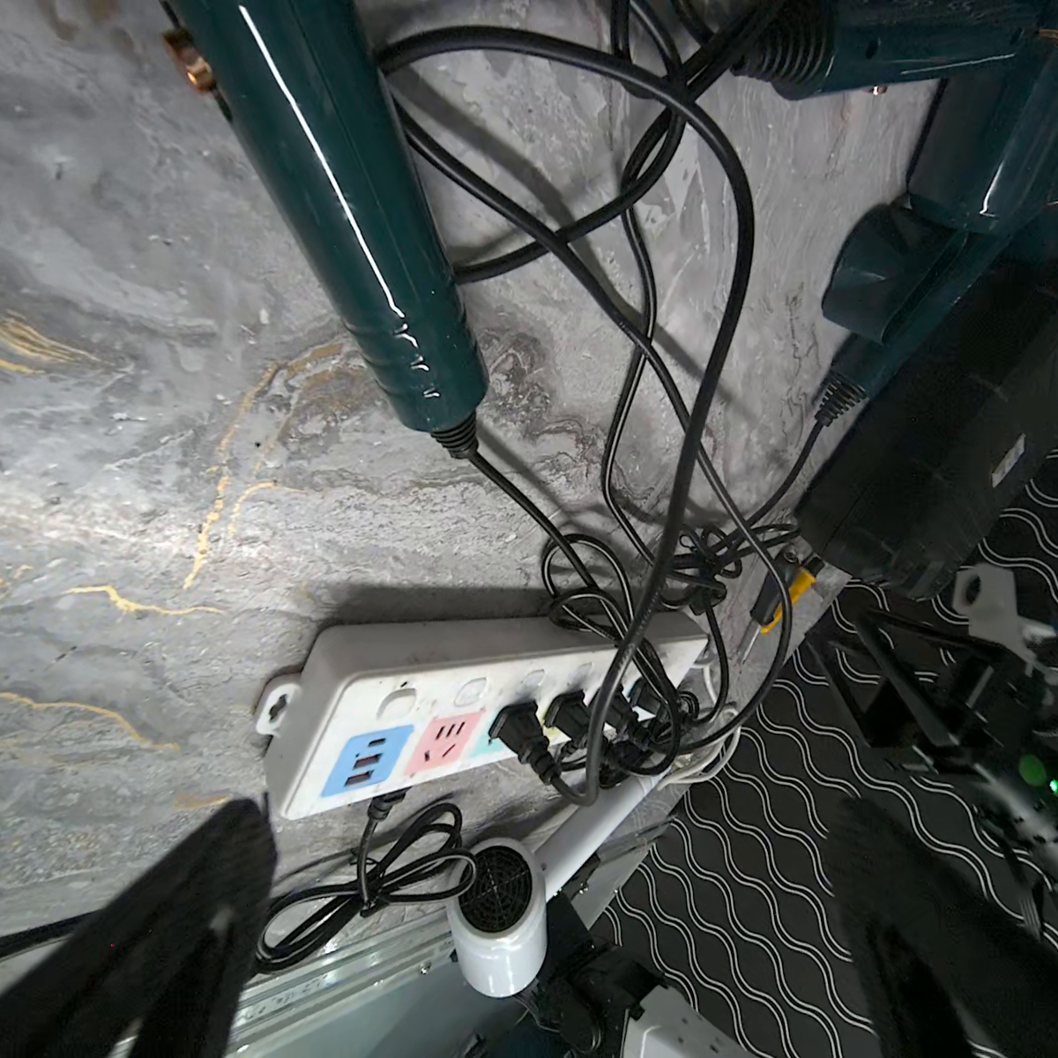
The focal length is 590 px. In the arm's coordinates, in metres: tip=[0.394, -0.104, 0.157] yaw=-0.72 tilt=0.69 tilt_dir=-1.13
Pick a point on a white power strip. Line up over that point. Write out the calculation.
White power strip: pixel (375, 721)
Where the gripper would land: (266, 410)
Gap right in the picture ≈ -0.005 m (as if seen from straight overhead; perspective puts the point's pixel right of the landing spot)
Gap up in the picture ≈ -0.127 m
Picture right, in the arm's axes = (cos(yaw), sin(yaw)) = (cos(-0.72), sin(-0.72)) = (0.752, -0.659)
Picture up, in the arm's axes = (-sin(yaw), cos(yaw)) = (0.659, 0.752)
Move = gap right × picture right + gap up × picture up = -0.005 × (0.752, -0.659) + (-0.127) × (0.659, 0.752) = (-0.087, -0.092) m
Goal = tip + move = (0.394, -0.104) + (-0.087, -0.092) = (0.307, -0.196) m
Length of the move = √((-0.087)² + (-0.092)²) = 0.127 m
Lined up already (within 0.02 m)? 0.127 ≥ 0.02, so no
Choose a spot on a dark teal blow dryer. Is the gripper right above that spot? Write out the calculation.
Dark teal blow dryer: pixel (280, 56)
Where the gripper would land: (266, 410)
Gap right in the picture ≈ 0.018 m
Gap up in the picture ≈ 0.086 m
Picture right, in the arm's axes = (cos(yaw), sin(yaw)) = (cos(-0.72), sin(-0.72)) = (0.752, -0.659)
Picture up, in the arm's axes = (-sin(yaw), cos(yaw)) = (0.659, 0.752)
Move = gap right × picture right + gap up × picture up = 0.018 × (0.752, -0.659) + 0.086 × (0.659, 0.752) = (0.070, 0.053) m
Goal = tip + move = (0.394, -0.104) + (0.070, 0.053) = (0.464, -0.051) m
Length of the move = √(0.070² + 0.053²) = 0.088 m
Lined up (within 0.02 m)? 0.088 ≥ 0.02, so no
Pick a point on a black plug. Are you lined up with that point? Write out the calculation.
Black plug: pixel (516, 725)
Where the gripper would land: (266, 410)
Gap right in the picture ≈ 0.056 m
Gap up in the picture ≈ -0.185 m
Picture right, in the arm's axes = (cos(yaw), sin(yaw)) = (cos(-0.72), sin(-0.72)) = (0.752, -0.659)
Picture up, in the arm's axes = (-sin(yaw), cos(yaw)) = (0.659, 0.752)
Move = gap right × picture right + gap up × picture up = 0.056 × (0.752, -0.659) + (-0.185) × (0.659, 0.752) = (-0.080, -0.176) m
Goal = tip + move = (0.394, -0.104) + (-0.080, -0.176) = (0.314, -0.280) m
Length of the move = √((-0.080)² + (-0.176)²) = 0.193 m
Lined up (within 0.02 m)? 0.193 ≥ 0.02, so no
